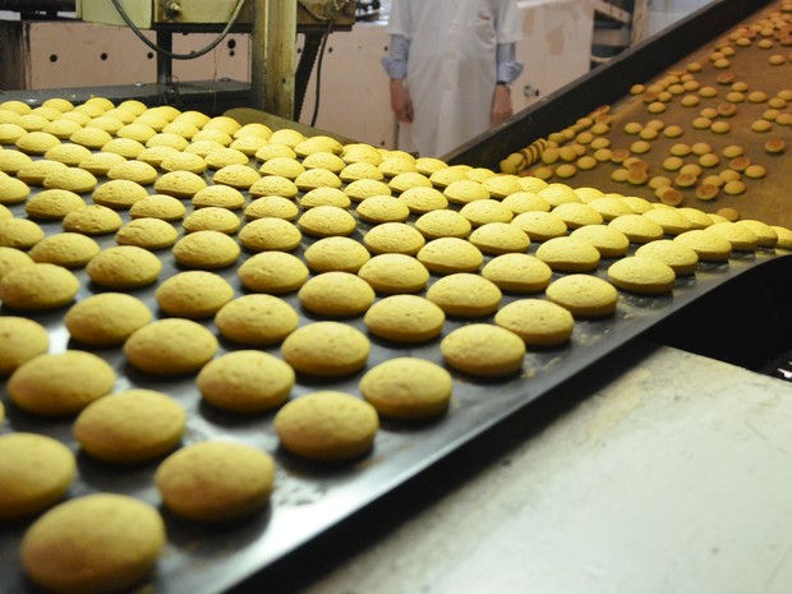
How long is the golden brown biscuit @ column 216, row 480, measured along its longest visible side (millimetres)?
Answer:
54 mm
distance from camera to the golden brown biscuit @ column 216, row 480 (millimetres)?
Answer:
531 mm
